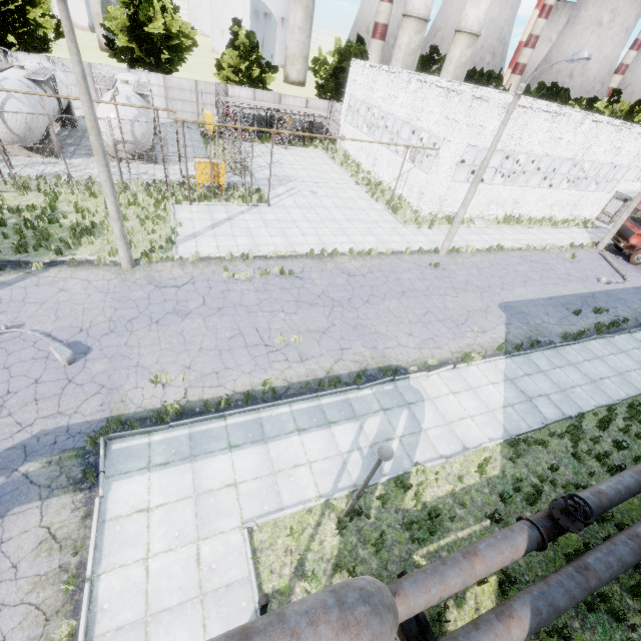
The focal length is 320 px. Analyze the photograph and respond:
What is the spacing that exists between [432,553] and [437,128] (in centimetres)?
2495

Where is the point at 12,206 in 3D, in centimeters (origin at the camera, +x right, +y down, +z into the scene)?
(-1538, -568, 1600)

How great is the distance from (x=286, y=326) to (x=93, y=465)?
292 inches

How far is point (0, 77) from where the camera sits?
18.2m

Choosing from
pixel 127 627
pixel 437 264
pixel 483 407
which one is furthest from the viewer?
pixel 437 264

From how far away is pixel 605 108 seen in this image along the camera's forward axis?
38.3 metres

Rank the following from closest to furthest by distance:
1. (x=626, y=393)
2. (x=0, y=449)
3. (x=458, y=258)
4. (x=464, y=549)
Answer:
(x=464, y=549), (x=0, y=449), (x=626, y=393), (x=458, y=258)

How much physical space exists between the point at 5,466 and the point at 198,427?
14.2 ft

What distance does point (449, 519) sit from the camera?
8.52m

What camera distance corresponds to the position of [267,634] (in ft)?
8.20

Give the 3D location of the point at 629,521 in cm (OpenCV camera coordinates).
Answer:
(902, 586, 935)

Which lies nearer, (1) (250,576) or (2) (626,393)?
(1) (250,576)

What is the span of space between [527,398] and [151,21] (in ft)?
141

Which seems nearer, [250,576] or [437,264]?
[250,576]

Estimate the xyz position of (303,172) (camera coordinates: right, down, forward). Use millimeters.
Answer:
(-1438, -12856, 27891)

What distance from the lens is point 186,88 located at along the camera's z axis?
105 feet

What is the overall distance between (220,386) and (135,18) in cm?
3887

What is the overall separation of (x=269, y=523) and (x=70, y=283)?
38.9 feet

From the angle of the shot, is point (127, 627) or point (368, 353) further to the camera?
point (368, 353)

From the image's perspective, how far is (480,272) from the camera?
1952 centimetres

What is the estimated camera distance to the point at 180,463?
8398 millimetres

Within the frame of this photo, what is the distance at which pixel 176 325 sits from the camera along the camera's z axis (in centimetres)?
1200

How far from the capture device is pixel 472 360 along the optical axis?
13.4 metres
